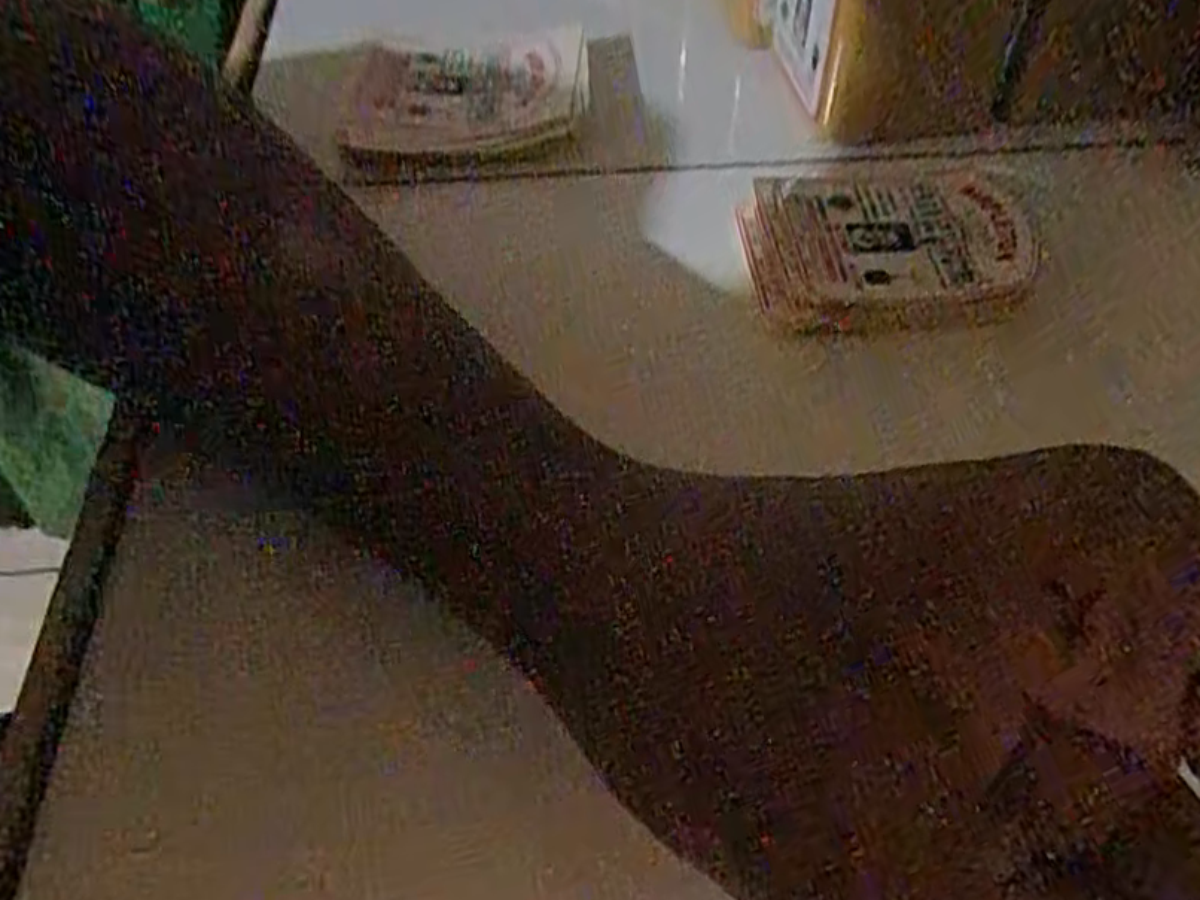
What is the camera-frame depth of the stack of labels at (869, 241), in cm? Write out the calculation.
Opposite edges: (744, 262), (1041, 251)
Physical size across the line of sight ≈ 8.6 cm
Size in the image = √((1041 − 744)² + (262 − 251)²) = 297 px
Focal length ≈ 940 px
Distance from the camera = focal length × physical size ÷ size in the image = 940 × 8.6 ÷ 297 = 27.2 cm
